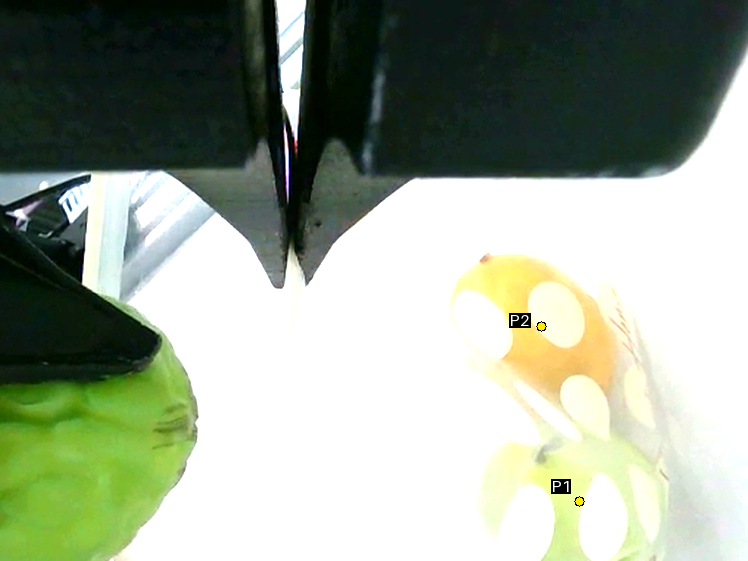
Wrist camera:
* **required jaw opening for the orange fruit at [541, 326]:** 2 inches.
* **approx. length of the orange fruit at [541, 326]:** 4 inches.
